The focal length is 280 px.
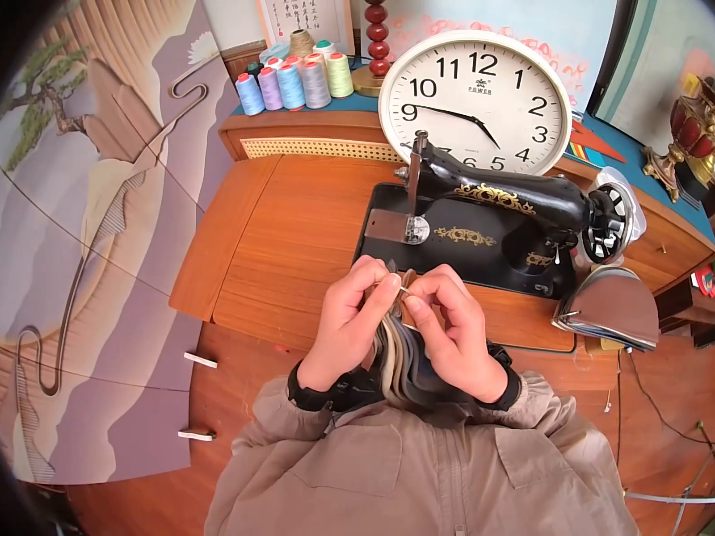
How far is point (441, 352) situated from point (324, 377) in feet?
0.373

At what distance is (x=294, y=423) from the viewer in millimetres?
277

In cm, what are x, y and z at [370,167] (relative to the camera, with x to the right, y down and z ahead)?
(2.6, -21.7, 56.7)

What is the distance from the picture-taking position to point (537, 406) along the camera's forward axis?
241 mm

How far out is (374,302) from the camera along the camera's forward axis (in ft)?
0.751

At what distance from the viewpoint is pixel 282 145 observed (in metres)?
0.608

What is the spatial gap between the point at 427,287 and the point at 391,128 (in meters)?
0.338

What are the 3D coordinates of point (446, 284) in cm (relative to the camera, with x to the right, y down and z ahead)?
(7.6, 1.4, 23.0)

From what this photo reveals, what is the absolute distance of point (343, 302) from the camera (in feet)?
0.773

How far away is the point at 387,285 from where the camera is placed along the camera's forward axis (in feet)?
0.767

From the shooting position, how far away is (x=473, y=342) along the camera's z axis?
22.4 centimetres

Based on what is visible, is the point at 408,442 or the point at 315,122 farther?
the point at 315,122

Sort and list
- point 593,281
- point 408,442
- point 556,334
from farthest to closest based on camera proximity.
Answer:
point 556,334 > point 593,281 > point 408,442

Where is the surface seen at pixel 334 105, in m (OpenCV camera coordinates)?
(-0.058, -0.360, 0.536)

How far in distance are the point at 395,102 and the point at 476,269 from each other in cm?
33.4

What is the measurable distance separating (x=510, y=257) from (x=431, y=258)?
0.152 metres

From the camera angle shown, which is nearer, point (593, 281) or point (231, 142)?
point (593, 281)

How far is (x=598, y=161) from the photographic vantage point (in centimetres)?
40.2

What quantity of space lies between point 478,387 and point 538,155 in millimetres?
414

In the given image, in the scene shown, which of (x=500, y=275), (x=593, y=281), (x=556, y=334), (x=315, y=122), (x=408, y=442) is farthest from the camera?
(x=315, y=122)

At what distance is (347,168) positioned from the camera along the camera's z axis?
0.569 m

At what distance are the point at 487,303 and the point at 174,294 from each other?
646 mm

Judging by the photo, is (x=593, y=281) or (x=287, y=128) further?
(x=287, y=128)
